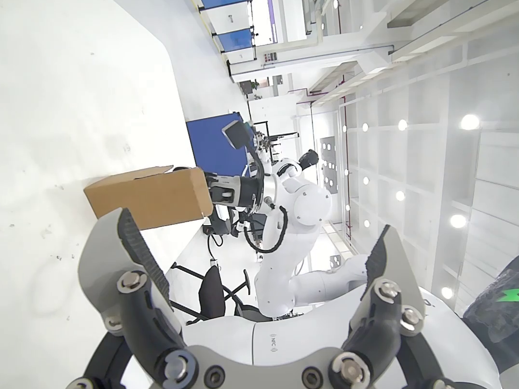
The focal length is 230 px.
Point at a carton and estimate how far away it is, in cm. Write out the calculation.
Position in the image: (148, 196)
Opposite edges: (92, 209), (207, 187)
Apparent size = sqrt((207 - 92)^2 + (209 - 187)^2) = 117 px
True size: about 17.6 cm
Distance from the camera = focal length * true size / apparent size = 230 * 17.6 / 117 = 34.6 cm
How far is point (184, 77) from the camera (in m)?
3.15
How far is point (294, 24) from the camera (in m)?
5.66
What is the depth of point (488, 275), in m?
4.71
